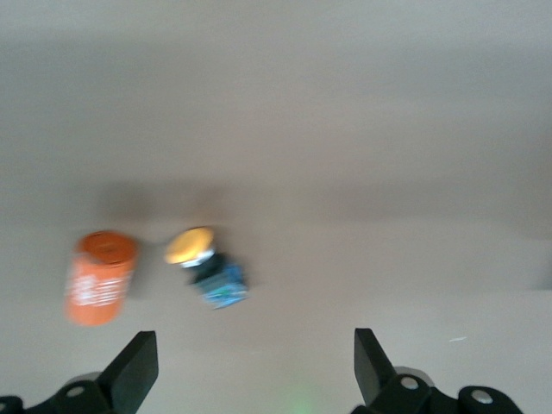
Relative distance to fingertips: is the yellow button at 191,243 or the orange cylinder at 104,260 closer? yellow button
